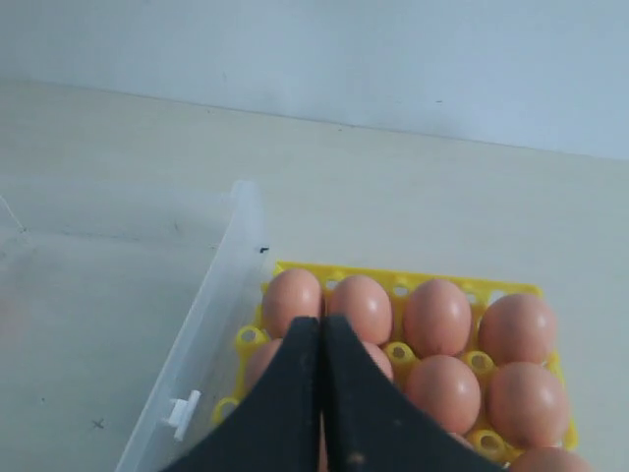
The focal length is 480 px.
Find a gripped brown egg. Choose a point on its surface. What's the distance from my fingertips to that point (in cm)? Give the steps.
Where the fingertips would meet: pixel (319, 353), depth ≈ 12.0 cm
Gripped brown egg: pixel (359, 299), depth ≈ 29.5 cm
Ahead = object depth - fingertip depth = 29.5 - 12.0 = 17.5 cm
Right of the fingertips ≈ 2.6 cm
Down from the fingertips ≈ 1.6 cm
Total distance = √(ahead² + right² + down²) = √(17.5² + 2.6² + 1.6²) = 17.8 cm
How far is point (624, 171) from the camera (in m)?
0.484
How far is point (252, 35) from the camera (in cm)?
51.3
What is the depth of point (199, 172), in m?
0.507
